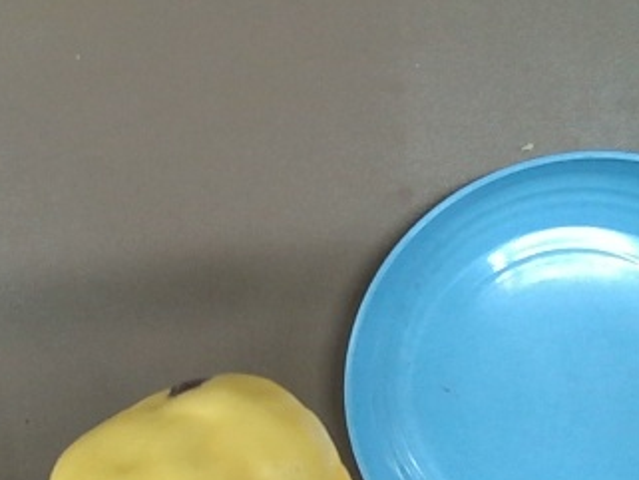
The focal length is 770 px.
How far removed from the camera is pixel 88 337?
367 millimetres

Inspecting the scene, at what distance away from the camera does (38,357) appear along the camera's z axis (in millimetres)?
370

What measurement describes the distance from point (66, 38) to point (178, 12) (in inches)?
2.17

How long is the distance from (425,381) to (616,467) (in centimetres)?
9.0

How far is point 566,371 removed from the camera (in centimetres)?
33.7

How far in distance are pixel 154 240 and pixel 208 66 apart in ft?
0.272

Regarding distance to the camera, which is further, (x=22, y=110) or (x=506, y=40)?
(x=22, y=110)

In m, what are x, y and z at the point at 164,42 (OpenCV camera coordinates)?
(-0.071, -0.089, 0.358)

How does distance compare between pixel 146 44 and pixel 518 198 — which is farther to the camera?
pixel 146 44

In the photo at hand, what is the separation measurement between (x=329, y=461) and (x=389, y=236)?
0.214 metres

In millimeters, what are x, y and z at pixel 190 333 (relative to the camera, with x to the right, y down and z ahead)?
(-62, 45, 361)

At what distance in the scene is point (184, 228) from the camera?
36.0 cm

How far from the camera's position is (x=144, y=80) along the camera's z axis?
14.17 inches

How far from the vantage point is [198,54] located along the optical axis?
0.357 meters

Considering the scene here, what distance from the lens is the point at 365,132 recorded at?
34.9cm

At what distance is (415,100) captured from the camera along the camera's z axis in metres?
0.346

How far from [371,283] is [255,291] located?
2.10 inches

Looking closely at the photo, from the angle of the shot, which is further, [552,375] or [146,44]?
[146,44]

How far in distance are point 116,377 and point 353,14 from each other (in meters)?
0.200

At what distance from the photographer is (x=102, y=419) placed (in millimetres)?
367

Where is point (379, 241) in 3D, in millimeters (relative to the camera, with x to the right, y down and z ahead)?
(26, 2, 349)
